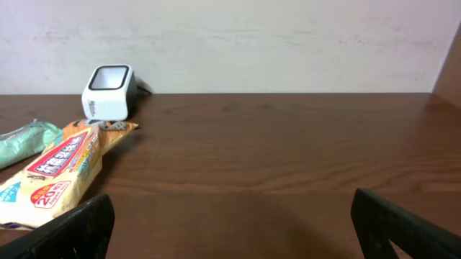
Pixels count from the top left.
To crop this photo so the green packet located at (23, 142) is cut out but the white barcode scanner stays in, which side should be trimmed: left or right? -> Left.
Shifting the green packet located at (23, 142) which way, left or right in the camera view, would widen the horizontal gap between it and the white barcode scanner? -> Left.
